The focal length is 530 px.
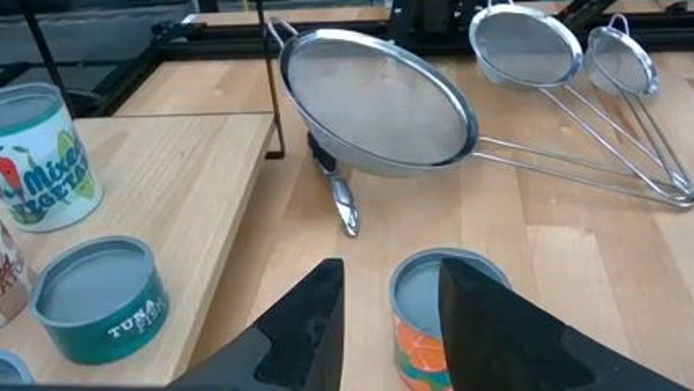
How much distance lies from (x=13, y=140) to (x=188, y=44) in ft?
1.324

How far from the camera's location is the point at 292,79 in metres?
0.422

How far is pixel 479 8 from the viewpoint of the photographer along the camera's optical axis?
1.998ft

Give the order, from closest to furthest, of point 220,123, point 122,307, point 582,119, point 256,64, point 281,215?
1. point 122,307
2. point 281,215
3. point 220,123
4. point 582,119
5. point 256,64

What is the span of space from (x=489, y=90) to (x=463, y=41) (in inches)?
3.99

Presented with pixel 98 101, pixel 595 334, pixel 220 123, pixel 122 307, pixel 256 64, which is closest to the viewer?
pixel 122 307

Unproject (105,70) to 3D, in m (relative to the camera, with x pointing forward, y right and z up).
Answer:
(2.630, -1.226, 0.631)

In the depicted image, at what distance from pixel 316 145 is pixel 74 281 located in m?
0.248

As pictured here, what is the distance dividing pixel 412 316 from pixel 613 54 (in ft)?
1.343

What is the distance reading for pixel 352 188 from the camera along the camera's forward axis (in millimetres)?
451

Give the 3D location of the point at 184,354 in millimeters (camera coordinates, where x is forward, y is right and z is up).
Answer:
(280, -86, -84)

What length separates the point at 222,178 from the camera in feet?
1.311

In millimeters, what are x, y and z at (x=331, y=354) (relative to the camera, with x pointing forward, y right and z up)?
(81, -2, -24)

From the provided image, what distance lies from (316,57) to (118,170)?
0.192 metres

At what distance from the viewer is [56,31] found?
314.2cm

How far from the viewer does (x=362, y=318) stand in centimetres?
34.2

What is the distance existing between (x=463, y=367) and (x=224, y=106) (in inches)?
20.96

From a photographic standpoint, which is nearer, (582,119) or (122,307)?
(122,307)

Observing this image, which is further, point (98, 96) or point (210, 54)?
point (210, 54)

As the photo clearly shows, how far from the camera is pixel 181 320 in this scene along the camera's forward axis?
29.5 cm

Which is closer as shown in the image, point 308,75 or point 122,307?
point 122,307

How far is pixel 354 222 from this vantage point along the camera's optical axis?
405 millimetres

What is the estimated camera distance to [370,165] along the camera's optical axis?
1.309ft
